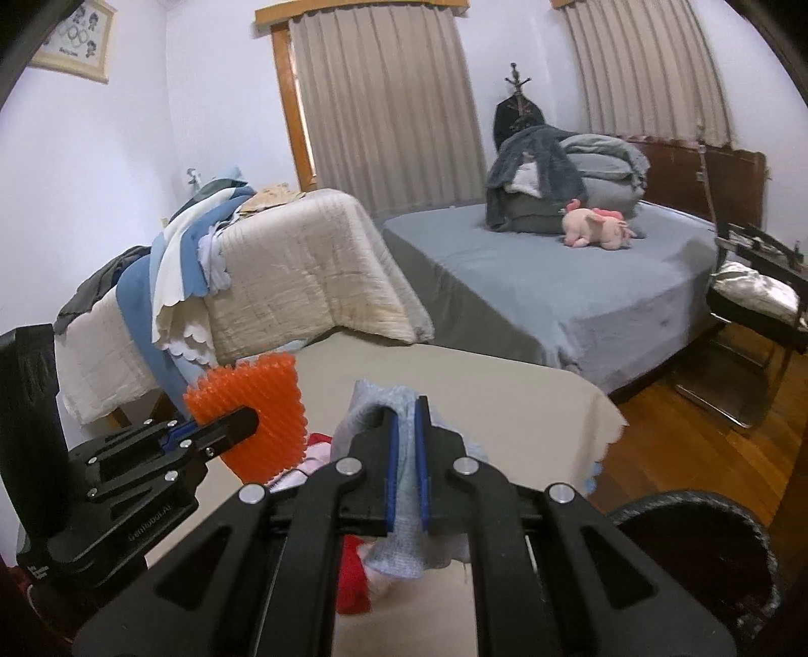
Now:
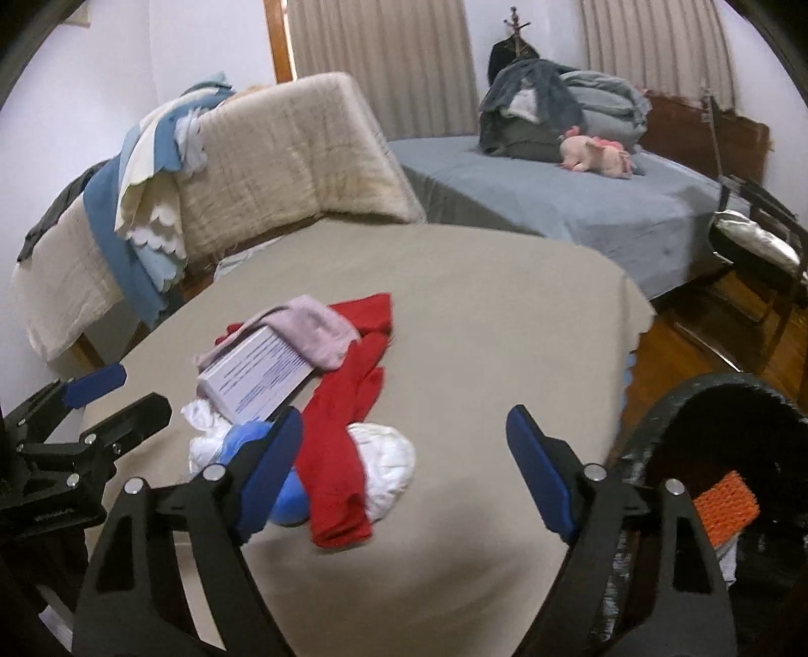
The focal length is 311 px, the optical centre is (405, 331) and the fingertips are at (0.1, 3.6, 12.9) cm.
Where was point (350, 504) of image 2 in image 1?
[357, 598]
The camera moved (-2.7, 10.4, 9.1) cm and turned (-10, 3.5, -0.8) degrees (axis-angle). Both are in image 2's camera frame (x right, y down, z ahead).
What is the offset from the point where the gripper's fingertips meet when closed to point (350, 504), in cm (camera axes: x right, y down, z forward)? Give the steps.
In image 1: (357, 598)
Lens distortion: too large to triangulate
Estimated depth ≈ 12.8 cm
Right of the camera ≈ -2.6 cm
Down from the camera ≈ 8.1 cm
Offset = (right, down, depth) − fingertips = (-2.6, 8.1, 12.8) − (0.1, 3.6, 12.9) = (-2.7, 4.5, -0.1) cm
Between the fingers? no
